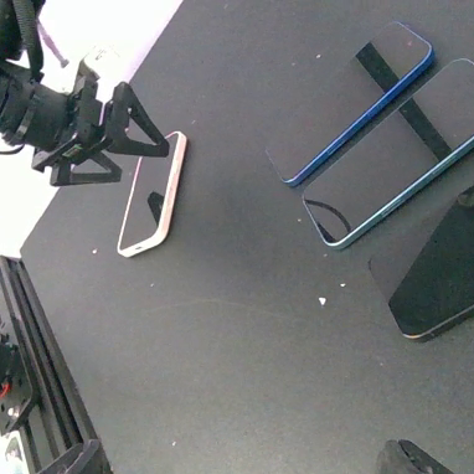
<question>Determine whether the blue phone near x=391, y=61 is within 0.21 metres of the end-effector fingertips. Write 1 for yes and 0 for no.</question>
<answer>0</answer>
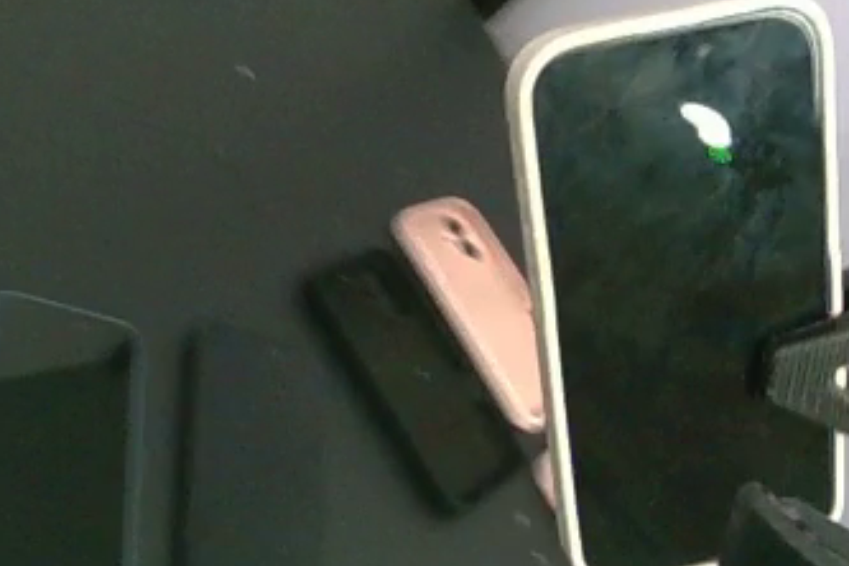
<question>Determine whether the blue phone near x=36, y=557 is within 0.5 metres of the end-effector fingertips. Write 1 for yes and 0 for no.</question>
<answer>1</answer>
